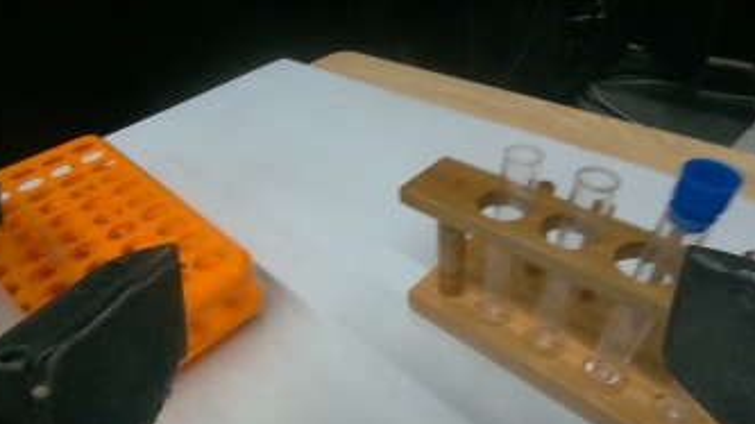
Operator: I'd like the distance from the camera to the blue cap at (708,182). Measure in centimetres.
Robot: 14.6 centimetres.
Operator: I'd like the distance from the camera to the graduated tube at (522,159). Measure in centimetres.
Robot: 19.1 centimetres.
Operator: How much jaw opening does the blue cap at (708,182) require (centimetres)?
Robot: 1.4 centimetres.
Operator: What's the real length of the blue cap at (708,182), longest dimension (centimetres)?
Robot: 2.2 centimetres.
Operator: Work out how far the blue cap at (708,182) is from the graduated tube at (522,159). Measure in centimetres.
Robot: 6.3 centimetres.
